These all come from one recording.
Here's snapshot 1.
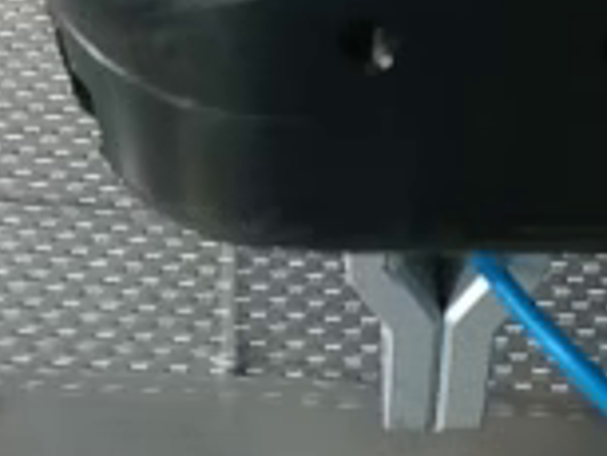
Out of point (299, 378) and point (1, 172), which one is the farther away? That would be point (1, 172).
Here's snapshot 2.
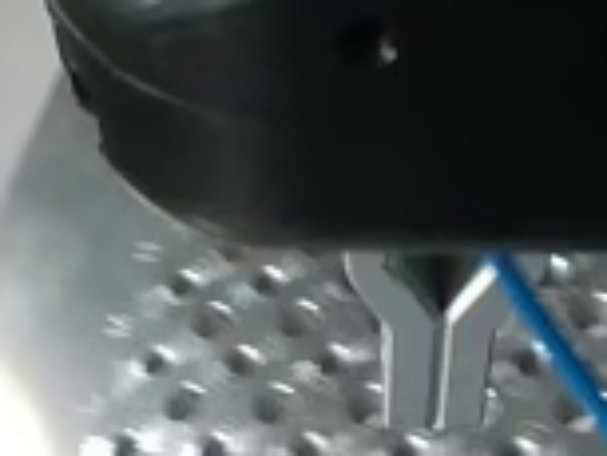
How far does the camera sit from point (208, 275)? 10.3 in.
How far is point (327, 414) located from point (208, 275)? roughly 1.9 in
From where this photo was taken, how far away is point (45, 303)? Close to 10.7 in.
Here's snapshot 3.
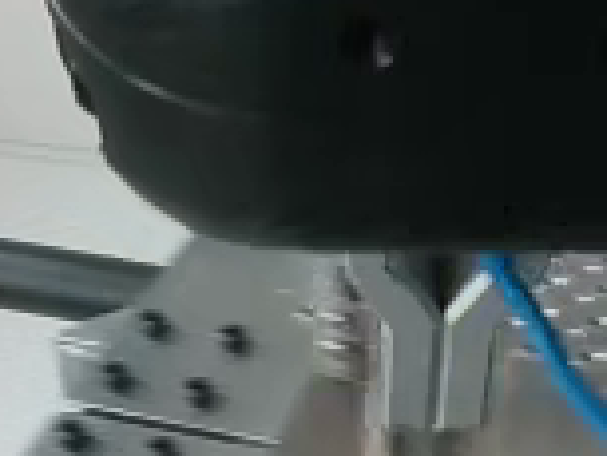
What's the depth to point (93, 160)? It's 75.2 in away.
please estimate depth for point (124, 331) It's about 16.6 in away.
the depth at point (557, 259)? It's about 17.7 in away.
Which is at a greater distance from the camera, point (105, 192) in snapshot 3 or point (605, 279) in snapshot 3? Point (105, 192) in snapshot 3.
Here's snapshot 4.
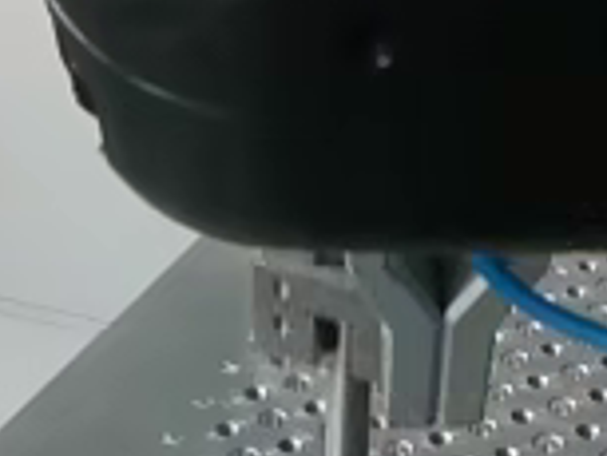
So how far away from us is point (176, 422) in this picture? Its depth is about 14.1 in.
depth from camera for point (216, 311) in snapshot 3 Roughly 17.0 in.
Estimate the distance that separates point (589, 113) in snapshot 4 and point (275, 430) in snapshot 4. Close to 11.0 in.
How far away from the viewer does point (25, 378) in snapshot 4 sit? Around 60.9 in.
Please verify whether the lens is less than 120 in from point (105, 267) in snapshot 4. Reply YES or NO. YES
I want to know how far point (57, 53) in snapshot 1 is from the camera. Looks like 31.4 in.
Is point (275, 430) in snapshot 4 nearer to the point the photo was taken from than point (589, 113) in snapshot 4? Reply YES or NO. NO
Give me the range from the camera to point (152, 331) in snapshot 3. Approximately 16.4 in.
